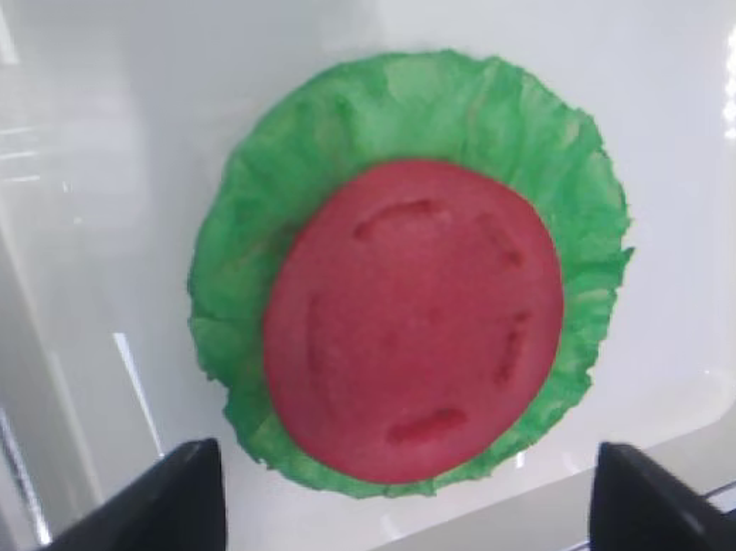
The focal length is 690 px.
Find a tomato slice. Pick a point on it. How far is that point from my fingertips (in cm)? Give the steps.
Where the fingertips would meet: at (410, 468), depth ≈ 12.1 cm
Tomato slice: at (413, 319), depth ≈ 17.4 cm
Forward = object depth - fingertip depth = 17.4 - 12.1 = 5.3 cm
Right of the fingertips ≈ 0.1 cm
Down from the fingertips ≈ -2.5 cm
Distance = √(forward² + right² + down²) = √(5.3² + 0.1² + (-2.5)²) = 5.9 cm
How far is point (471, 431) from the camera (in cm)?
19.0
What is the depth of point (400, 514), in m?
0.225
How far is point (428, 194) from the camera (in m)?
0.167
